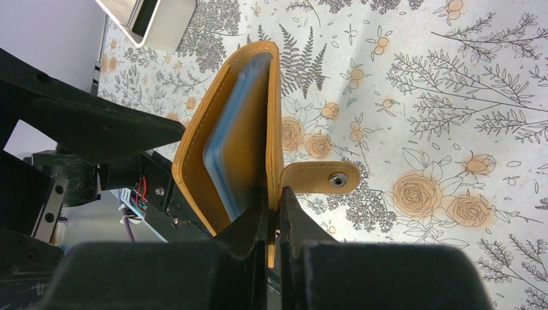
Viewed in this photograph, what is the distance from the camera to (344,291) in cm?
3.0

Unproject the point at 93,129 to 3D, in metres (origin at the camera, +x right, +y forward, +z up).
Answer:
(-0.111, 0.168, 0.017)

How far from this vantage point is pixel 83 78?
2.087ft

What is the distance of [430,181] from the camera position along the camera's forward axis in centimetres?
24.5

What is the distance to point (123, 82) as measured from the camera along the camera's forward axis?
51.8 centimetres

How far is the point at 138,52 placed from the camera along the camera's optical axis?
48.6 cm

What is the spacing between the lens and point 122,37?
515mm

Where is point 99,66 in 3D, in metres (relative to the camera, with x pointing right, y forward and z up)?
(-0.387, 0.603, 0.199)

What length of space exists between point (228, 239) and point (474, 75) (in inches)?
9.65

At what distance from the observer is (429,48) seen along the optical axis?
0.793 ft

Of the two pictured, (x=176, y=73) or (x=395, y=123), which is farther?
(x=176, y=73)

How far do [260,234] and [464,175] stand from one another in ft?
0.717

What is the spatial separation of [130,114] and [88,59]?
60.9 cm

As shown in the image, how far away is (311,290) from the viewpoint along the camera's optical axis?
31mm

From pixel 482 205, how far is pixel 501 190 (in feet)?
0.058

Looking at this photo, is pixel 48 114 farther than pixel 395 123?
No

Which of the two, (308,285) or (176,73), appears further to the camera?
(176,73)

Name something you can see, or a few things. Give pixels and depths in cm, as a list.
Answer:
- card holder (249, 97): 12.1 cm
